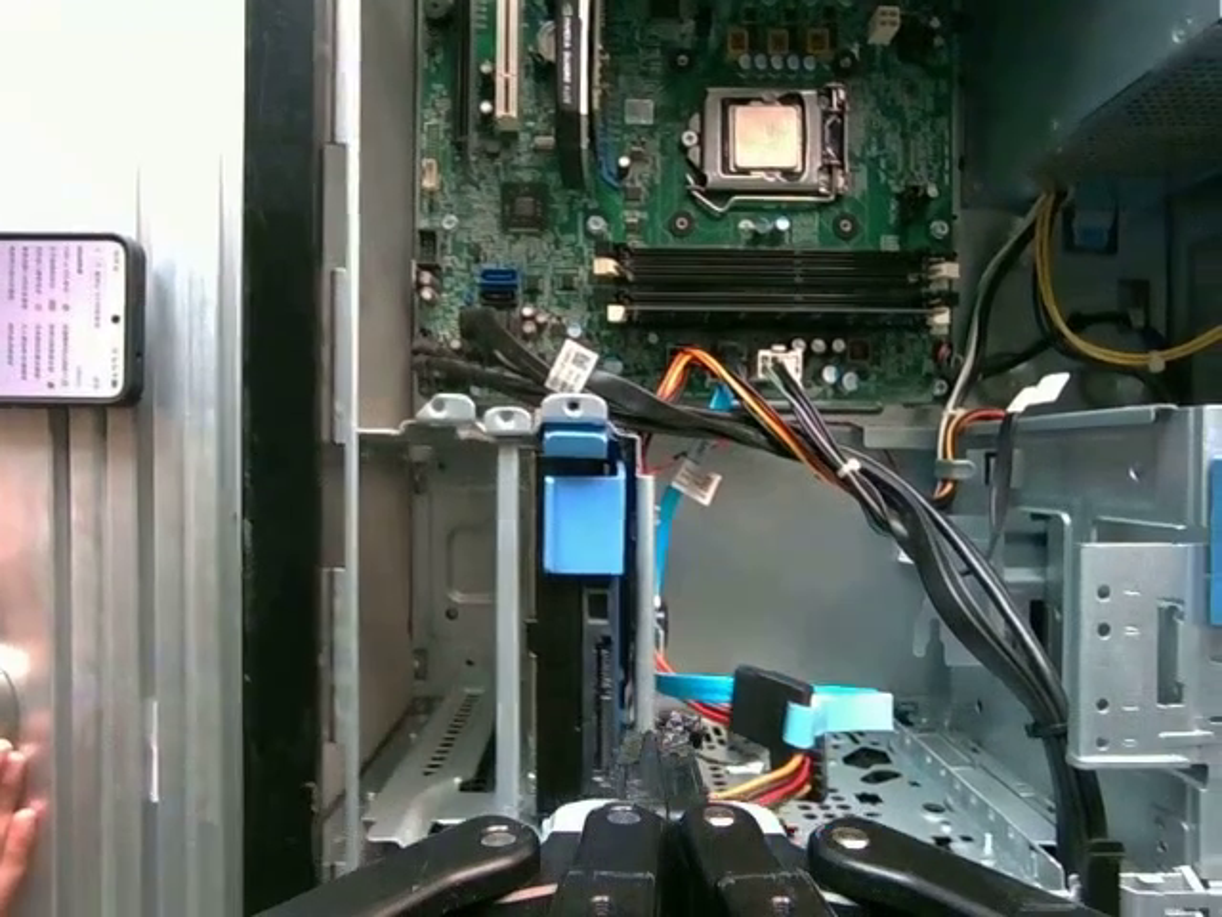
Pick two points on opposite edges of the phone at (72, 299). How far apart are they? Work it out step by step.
Physical size: about 7.7 cm
Opposite edges: (72, 234), (72, 402)
Apparent size = 402 - 234 = 168 px
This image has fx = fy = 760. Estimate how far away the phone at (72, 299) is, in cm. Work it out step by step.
Depth = focal length * physical size / apparent size = 760 * 7.7 / 168 = 34.8 cm
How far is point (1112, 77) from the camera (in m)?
0.248
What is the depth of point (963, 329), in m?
0.349
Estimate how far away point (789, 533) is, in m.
0.363
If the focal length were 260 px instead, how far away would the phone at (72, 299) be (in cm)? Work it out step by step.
Depth = focal length * physical size / apparent size = 260 * 7.7 / 168 = 11.9 cm
